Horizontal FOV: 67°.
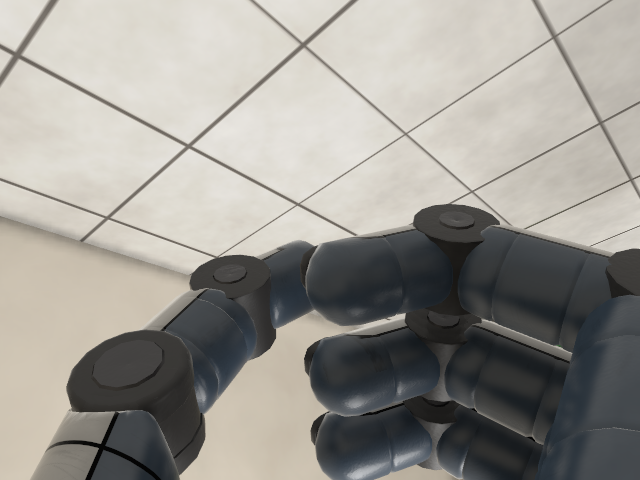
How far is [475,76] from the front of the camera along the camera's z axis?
861mm

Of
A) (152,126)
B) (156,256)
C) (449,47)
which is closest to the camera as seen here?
(449,47)

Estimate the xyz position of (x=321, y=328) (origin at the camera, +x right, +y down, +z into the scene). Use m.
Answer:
(0.005, 0.310, 1.687)

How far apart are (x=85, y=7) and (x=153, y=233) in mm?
572

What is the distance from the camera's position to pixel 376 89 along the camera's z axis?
2.808ft

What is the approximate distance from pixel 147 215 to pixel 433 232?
3.520 feet

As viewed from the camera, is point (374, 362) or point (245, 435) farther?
point (245, 435)

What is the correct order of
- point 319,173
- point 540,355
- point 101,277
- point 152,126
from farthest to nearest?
point 101,277
point 319,173
point 152,126
point 540,355

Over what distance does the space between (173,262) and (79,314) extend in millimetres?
277

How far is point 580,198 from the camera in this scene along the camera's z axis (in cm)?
126.5

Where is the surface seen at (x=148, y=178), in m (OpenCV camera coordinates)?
(-0.347, -0.124, 0.975)

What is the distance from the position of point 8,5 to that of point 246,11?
0.32 meters

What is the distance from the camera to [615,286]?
2.79 inches

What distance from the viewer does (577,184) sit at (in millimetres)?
1205

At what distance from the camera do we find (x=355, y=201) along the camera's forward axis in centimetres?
114.0

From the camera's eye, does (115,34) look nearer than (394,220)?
Yes

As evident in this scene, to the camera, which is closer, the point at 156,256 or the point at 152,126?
the point at 152,126

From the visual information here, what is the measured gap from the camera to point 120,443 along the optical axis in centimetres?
7.4

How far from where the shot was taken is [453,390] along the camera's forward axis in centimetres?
9.6

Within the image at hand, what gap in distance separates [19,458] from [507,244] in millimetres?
1027

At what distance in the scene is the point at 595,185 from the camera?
1221 mm

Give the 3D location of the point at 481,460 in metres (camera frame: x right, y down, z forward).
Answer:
(0.034, 0.047, 0.102)

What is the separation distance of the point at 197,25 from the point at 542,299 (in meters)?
0.74
